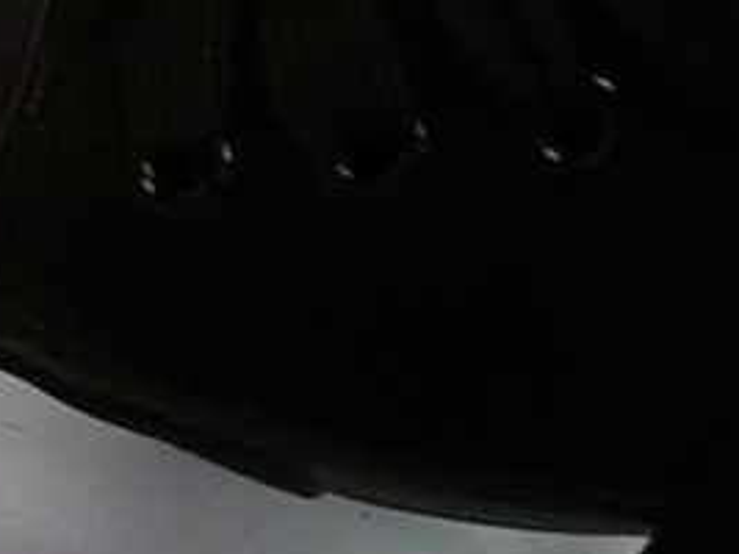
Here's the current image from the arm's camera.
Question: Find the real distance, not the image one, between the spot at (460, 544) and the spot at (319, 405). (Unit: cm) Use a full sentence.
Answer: The actual distance between the spot at (460, 544) and the spot at (319, 405) is close to 3 cm.

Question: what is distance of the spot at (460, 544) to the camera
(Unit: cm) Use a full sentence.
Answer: The camera sees the spot at (460, 544) at a depth of 10 cm.

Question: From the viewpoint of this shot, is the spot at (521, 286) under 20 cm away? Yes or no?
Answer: Yes.

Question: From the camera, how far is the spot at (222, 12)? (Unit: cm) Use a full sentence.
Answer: The distance between the lens and the spot at (222, 12) is 7 cm.

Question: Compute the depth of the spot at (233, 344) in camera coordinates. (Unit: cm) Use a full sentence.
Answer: The camera sees the spot at (233, 344) at a depth of 8 cm.

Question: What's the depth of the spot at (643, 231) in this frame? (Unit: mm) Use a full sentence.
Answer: From where the picture was taken, the spot at (643, 231) is about 69 mm away.

